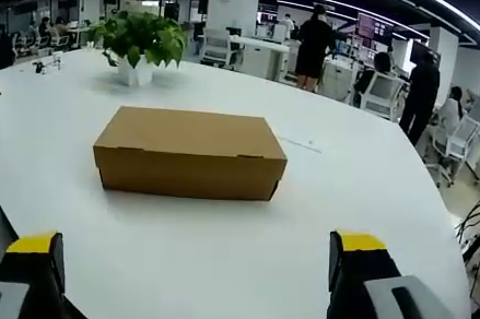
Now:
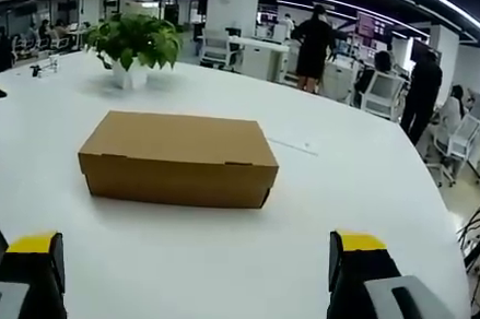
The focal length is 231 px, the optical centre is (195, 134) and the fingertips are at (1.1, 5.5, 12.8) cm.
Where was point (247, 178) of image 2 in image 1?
[257, 171]
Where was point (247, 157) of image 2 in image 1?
[257, 151]
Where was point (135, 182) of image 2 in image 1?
[148, 175]
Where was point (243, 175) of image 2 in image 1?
[253, 168]
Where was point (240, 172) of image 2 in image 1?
[250, 164]
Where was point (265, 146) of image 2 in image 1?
[273, 141]
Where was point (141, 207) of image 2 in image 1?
[153, 199]
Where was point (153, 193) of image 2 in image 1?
[166, 186]
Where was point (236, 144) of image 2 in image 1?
[246, 139]
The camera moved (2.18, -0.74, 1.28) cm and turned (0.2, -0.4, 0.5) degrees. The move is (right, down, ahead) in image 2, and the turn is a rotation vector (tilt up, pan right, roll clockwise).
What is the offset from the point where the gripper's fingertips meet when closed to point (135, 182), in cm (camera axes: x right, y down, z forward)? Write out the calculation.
In image 1: (148, 175)
Lens distortion: too large to triangulate
Depth ≈ 33.6 cm
Right of the camera ≈ -9.1 cm
Down from the camera ≈ 7.3 cm
Offset = (right, down, depth) − fingertips = (-9.1, 7.3, 33.6) − (1.1, 5.5, 12.8) = (-10.2, 1.8, 20.8) cm
Between the fingers? no
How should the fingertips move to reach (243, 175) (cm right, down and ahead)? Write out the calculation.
In image 1: (253, 168)
Lens distortion: too large to triangulate
Depth ≈ 32.4 cm
Right of the camera ≈ 6.9 cm
Down from the camera ≈ 5.8 cm
Offset = (right, down, depth) − fingertips = (6.9, 5.8, 32.4) − (1.1, 5.5, 12.8) = (5.8, 0.3, 19.6) cm
Between the fingers? no
